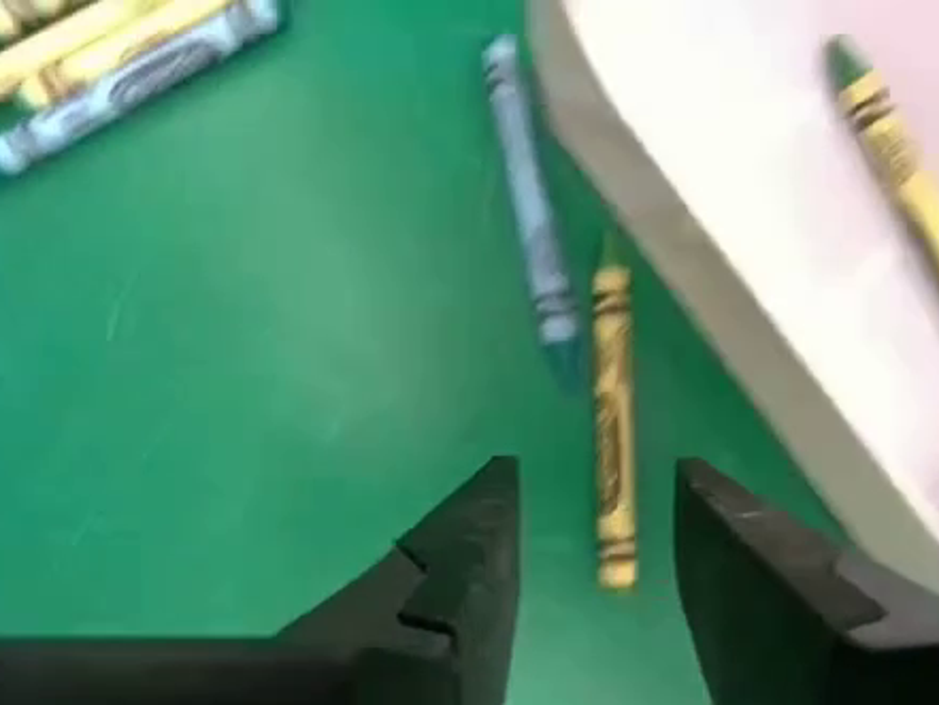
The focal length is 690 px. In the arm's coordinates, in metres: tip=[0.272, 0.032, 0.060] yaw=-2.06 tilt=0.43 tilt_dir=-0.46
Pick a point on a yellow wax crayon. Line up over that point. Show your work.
Yellow wax crayon: at (612, 422)
Spot straight below the gripper: (591, 470)
Error right in the picture ≈ 0.005 m
Error up in the picture ≈ 0.012 m
Picture right, in the arm's axes = (cos(yaw), sin(yaw)) = (cos(-2.06), sin(-2.06)) = (-0.470, -0.883)
Picture up, in the arm's axes = (-sin(yaw), cos(yaw)) = (0.883, -0.470)
Move = error right · picture right + error up · picture up = 0.005 · (-0.470, -0.883) + 0.012 · (0.883, -0.470) = (0.008, -0.010) m
Goal = tip + move = (0.272, 0.032) + (0.008, -0.010) = (0.280, 0.022) m
Length of the move = √(0.008² + (-0.010)²) = 0.013 m
Lined up before moving (within 0.02 m)? 0.013 < 0.02, so yes
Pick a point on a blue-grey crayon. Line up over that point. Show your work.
Blue-grey crayon: at (531, 211)
Spot straight below the gripper: (591, 470)
Error right in the picture ≈ -0.016 m
Error up in the picture ≈ 0.064 m
Picture right, in the arm's axes = (cos(yaw), sin(yaw)) = (cos(-2.06), sin(-2.06)) = (-0.470, -0.883)
Picture up, in the arm's axes = (-sin(yaw), cos(yaw)) = (0.883, -0.470)
Move = error right · picture right + error up · picture up = -0.016 · (-0.470, -0.883) + 0.064 · (0.883, -0.470) = (0.064, -0.016) m
Goal = tip + move = (0.272, 0.032) + (0.064, -0.016) = (0.336, 0.016) m
Length of the move = √(0.064² + (-0.016)²) = 0.066 m
Lined up before moving (within 0.02 m)? 0.066 ≥ 0.02, so no
